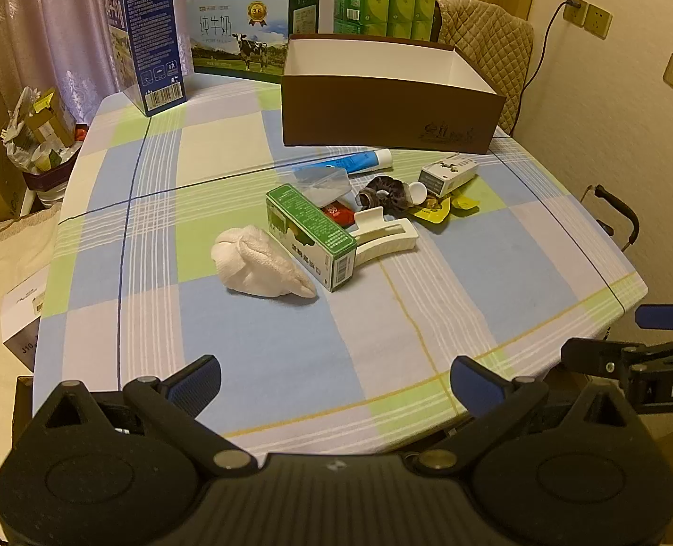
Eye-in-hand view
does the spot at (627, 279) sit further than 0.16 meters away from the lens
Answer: yes
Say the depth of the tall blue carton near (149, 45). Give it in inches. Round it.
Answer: It's about 19 inches away.
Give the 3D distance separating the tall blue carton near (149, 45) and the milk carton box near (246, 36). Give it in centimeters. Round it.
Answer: I'd say 21 centimeters.
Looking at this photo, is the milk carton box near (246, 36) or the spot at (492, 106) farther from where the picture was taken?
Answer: The milk carton box near (246, 36) lies farther out.
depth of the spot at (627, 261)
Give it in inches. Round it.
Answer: That's 16 inches.
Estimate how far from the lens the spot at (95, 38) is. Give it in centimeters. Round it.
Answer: That's 101 centimeters.
